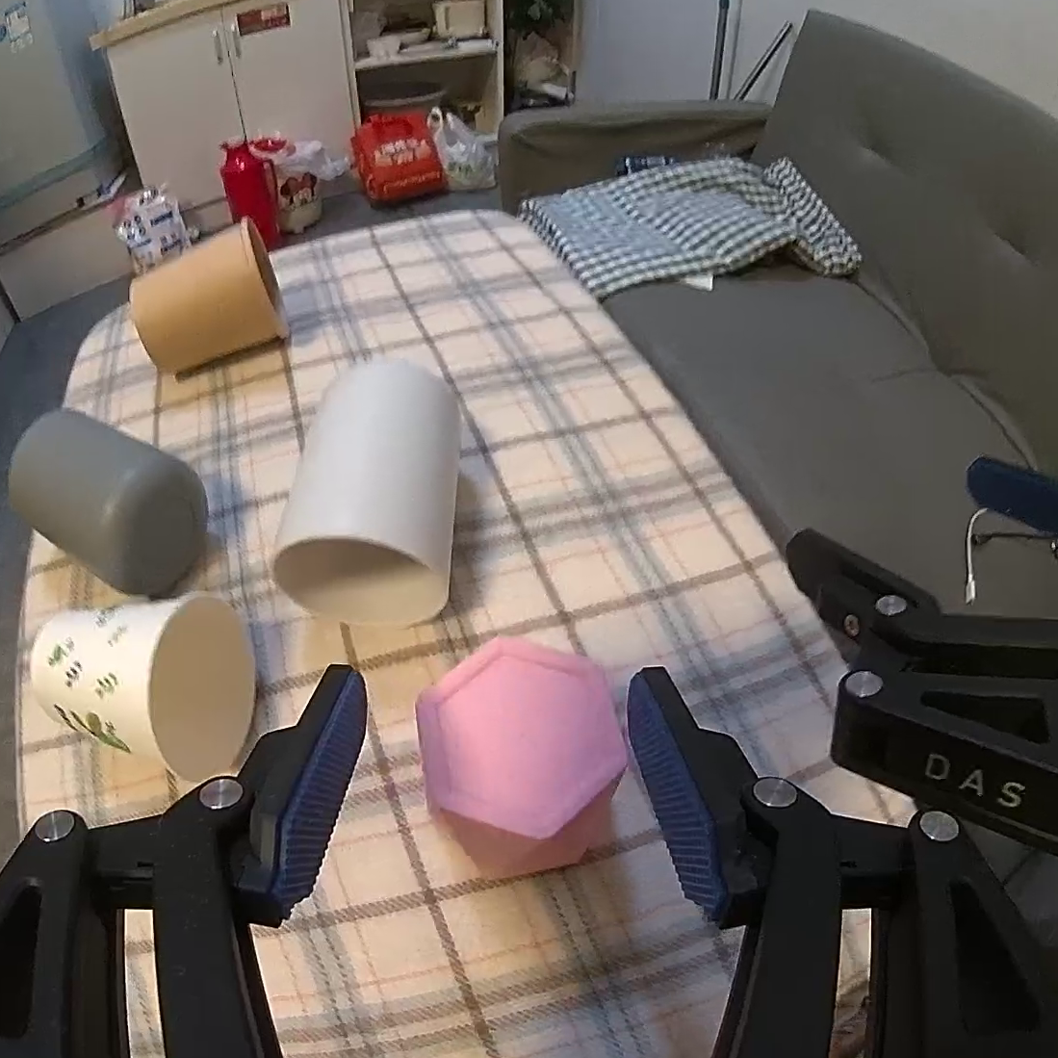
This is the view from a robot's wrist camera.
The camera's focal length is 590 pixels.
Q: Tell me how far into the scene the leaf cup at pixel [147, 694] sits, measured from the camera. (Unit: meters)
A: 0.165 m
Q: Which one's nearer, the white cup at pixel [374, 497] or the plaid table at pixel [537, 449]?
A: the white cup
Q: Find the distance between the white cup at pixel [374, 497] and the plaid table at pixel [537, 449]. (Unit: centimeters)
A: 12.5 cm
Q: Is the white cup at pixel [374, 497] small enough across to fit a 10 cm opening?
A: yes
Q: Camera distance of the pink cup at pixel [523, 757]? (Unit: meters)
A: 0.132 m
